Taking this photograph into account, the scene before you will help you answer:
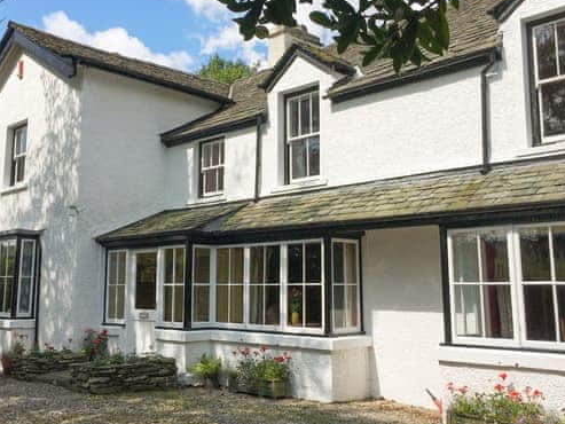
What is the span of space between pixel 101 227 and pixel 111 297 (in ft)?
5.42

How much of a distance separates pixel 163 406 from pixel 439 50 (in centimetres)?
782

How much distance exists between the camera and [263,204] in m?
12.8

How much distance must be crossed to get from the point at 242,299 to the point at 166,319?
182 cm

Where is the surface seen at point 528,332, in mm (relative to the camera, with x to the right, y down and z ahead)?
(3164, 1551, 7990)

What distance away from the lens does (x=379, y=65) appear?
11644 millimetres

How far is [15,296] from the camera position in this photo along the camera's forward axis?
14564mm

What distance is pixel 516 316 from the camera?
8072 millimetres

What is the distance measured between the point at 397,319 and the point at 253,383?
2.73 meters

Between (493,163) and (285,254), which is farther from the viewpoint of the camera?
(285,254)

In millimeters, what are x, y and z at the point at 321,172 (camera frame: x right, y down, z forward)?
(763, -777, 12049)

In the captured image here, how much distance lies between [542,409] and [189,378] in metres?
6.55

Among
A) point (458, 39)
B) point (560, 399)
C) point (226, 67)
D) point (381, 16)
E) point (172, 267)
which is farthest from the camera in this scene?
point (226, 67)

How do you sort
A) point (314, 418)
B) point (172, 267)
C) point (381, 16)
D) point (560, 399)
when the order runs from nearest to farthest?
point (381, 16)
point (560, 399)
point (314, 418)
point (172, 267)

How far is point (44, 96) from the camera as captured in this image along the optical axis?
15.4 meters

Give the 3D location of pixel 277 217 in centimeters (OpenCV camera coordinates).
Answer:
(-9, 9, 1148)

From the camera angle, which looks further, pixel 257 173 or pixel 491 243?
pixel 257 173

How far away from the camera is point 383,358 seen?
10.3 m

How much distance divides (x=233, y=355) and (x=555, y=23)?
309 inches

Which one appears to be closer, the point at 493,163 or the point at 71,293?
the point at 493,163

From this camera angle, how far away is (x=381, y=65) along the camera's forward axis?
11.6 metres

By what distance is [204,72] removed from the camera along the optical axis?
4228 centimetres

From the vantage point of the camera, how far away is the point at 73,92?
14508mm
